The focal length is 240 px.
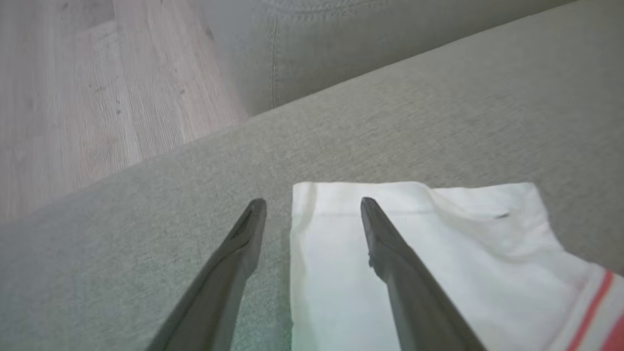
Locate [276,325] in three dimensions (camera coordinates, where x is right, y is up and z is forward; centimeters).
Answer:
(-1.5, -5.9, 10.0)

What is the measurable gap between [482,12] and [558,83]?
0.170 metres

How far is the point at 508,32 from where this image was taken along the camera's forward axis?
0.175 metres

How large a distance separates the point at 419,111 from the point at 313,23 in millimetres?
148

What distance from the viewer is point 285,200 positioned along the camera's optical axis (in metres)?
0.123

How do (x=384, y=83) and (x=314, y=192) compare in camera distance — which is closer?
(x=314, y=192)

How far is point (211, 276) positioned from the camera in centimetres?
6.8

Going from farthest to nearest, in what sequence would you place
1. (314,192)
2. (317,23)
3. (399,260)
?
1. (317,23)
2. (314,192)
3. (399,260)

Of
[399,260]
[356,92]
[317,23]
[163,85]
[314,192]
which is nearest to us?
[399,260]

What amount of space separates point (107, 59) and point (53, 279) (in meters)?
0.737

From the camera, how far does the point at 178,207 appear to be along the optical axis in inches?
4.92

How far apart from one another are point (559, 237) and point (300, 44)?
9.37 inches

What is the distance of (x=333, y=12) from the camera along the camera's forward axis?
221 millimetres

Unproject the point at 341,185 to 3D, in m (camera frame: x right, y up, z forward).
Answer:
(0.015, 0.000, 0.126)

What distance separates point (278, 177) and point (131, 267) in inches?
3.27

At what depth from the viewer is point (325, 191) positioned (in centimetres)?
12.6

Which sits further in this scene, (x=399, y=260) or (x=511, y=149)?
(x=511, y=149)

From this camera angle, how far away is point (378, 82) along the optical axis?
0.158 meters

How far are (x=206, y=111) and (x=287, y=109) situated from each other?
0.475 m

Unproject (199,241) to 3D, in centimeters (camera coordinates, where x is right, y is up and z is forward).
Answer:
(-5.4, -2.7, 11.5)

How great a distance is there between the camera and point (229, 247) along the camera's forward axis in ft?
0.256

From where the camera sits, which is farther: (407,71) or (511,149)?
(407,71)

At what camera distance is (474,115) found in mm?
137
